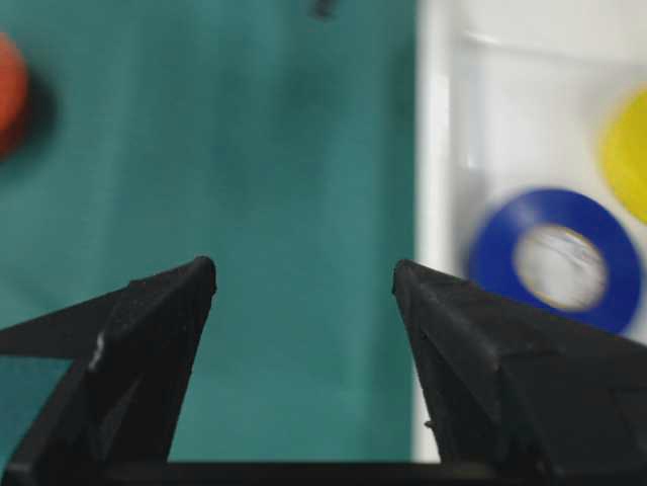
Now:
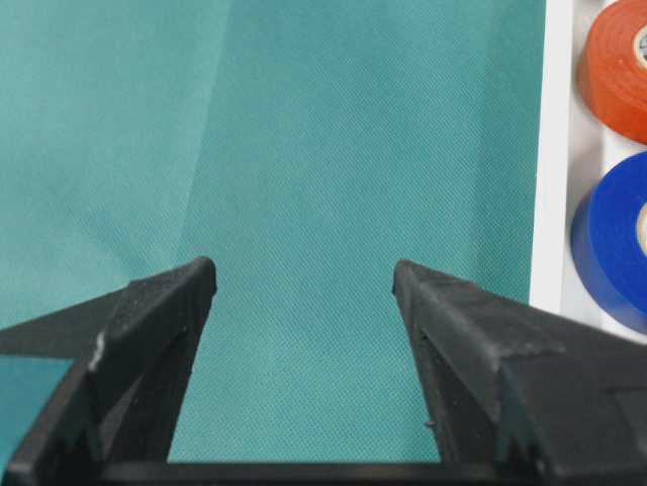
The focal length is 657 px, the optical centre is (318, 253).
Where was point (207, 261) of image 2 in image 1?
on the gripper
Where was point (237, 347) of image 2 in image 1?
hidden
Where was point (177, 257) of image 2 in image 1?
hidden
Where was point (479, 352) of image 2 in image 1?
on the gripper
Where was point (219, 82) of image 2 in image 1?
[132, 134]
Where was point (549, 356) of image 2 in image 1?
on the gripper
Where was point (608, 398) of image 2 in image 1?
on the gripper
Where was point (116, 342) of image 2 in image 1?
on the gripper
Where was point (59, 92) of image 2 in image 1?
out of view
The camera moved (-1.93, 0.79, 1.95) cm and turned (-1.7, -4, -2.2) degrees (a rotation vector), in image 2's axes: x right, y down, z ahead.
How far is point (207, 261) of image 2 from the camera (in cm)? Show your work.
Match in image 1: it moves with the camera, so can't triangulate
Depth by eye ≈ 14.8 cm
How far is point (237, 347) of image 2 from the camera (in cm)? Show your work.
Match in image 1: hidden, so can't triangulate
Depth by eye ≈ 25.7 cm
